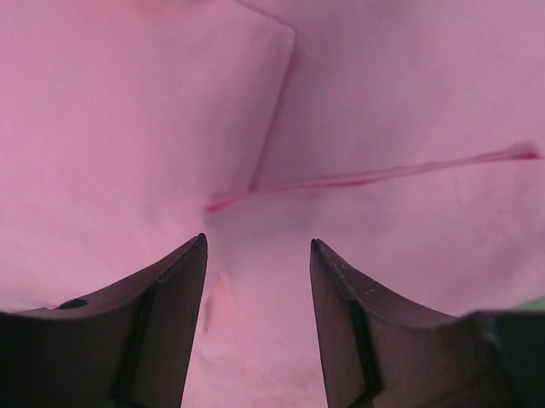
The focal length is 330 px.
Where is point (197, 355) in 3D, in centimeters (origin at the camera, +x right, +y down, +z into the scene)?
(-4.8, 9.9, 21.8)

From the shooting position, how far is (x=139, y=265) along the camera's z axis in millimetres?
190

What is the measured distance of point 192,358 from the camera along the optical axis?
219 millimetres

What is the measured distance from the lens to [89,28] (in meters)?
0.144

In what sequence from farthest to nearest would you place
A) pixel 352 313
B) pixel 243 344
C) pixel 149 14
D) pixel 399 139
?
pixel 243 344 > pixel 399 139 > pixel 149 14 > pixel 352 313

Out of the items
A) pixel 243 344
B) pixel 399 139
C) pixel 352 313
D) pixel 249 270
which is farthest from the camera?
pixel 243 344

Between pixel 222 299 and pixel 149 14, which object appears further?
pixel 222 299

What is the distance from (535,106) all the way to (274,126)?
13.1 cm

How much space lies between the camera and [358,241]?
0.190 m

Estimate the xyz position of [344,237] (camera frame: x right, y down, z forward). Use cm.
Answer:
(4.1, 1.8, 18.8)

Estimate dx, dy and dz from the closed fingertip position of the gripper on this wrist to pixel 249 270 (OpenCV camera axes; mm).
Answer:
(-7, 20, 45)

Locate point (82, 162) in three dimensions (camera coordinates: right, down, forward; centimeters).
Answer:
(-9.5, -2.2, 16.7)

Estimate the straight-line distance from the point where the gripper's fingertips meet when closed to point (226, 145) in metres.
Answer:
0.053

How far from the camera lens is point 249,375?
22.7 centimetres

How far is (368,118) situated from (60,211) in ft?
0.550

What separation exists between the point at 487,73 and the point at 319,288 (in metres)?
0.133

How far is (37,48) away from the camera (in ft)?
0.482

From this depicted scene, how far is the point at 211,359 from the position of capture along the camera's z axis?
0.220 meters

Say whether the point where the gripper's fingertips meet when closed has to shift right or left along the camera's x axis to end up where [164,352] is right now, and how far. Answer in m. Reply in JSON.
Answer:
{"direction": "left", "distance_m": 0.024}

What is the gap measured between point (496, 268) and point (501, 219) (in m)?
0.033

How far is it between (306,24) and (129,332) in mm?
140

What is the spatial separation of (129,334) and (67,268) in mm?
148

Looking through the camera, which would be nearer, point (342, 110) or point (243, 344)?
point (342, 110)

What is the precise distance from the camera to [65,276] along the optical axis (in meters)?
0.192

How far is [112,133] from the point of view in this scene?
16.2cm

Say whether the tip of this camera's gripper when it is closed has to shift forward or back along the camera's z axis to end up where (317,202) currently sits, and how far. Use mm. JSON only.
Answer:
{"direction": "forward", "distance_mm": 30}

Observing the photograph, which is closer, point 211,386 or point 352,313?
point 352,313
